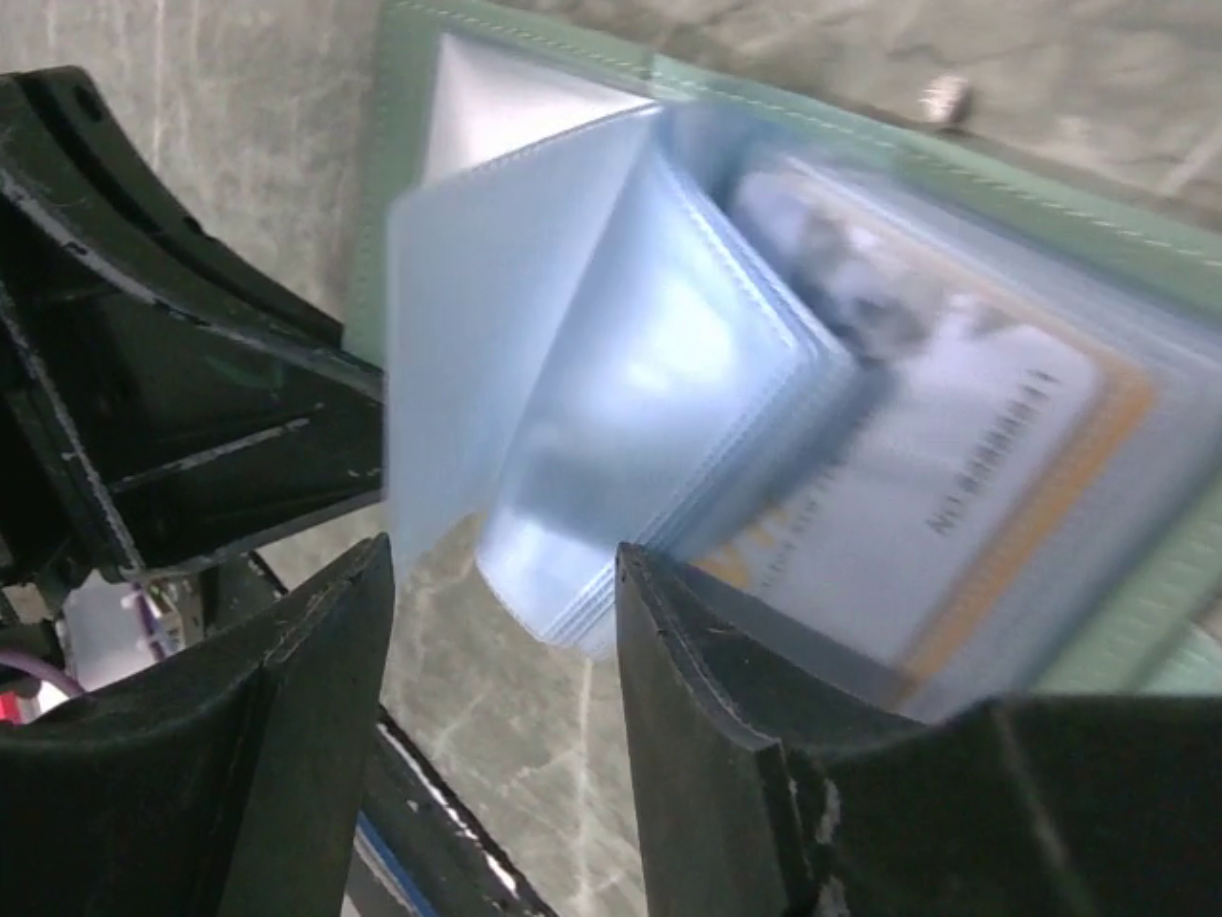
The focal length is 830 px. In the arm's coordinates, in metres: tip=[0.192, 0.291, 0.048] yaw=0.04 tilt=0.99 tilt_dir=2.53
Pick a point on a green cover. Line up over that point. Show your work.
Green cover: pixel (1217, 276)
Spot straight below the gripper: (567, 534)
Offset right in the image ≈ 0.084 m
Offset up in the image ≈ 0.055 m
Image right, in the arm's axes = (cos(yaw), sin(yaw)) = (cos(0.04), sin(0.04)) = (0.999, 0.040)
Image up, in the arm's axes = (-sin(yaw), cos(yaw)) = (-0.040, 0.999)
Move = offset right × image right + offset up × image up = 0.084 × (0.999, 0.040) + 0.055 × (-0.040, 0.999) = (0.082, 0.058) m
New position = tip + move = (0.192, 0.291) + (0.082, 0.058) = (0.274, 0.349) m
Distance to move = √(0.082² + 0.058²) = 0.100 m
Lined up before moving (within 0.02 m)? 0.100 ≥ 0.02, so no
